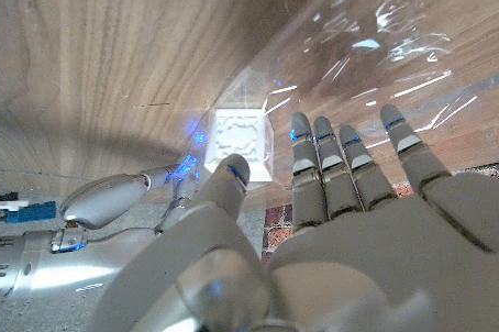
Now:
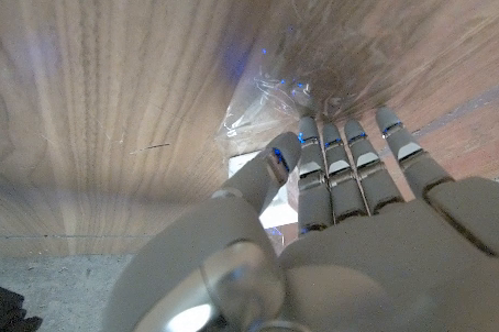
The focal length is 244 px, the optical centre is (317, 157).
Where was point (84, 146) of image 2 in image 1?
[92, 96]
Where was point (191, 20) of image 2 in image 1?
[201, 7]
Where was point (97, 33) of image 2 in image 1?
[120, 6]
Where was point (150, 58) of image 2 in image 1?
[162, 32]
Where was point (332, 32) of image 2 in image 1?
[318, 30]
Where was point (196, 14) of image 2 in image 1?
[205, 3]
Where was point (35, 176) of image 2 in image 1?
[42, 117]
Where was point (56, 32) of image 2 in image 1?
[85, 1]
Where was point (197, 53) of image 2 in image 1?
[203, 32]
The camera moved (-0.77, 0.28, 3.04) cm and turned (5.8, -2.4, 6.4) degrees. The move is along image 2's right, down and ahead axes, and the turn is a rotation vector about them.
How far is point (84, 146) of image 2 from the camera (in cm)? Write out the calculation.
Match in image 1: (92, 96)
Lens distortion: small, but non-square pixels can throw off triangulation
Depth ≈ 17.5 cm
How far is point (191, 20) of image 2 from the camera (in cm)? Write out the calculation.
Match in image 1: (201, 7)
Lens distortion: small, but non-square pixels can throw off triangulation
Depth ≈ 10.6 cm
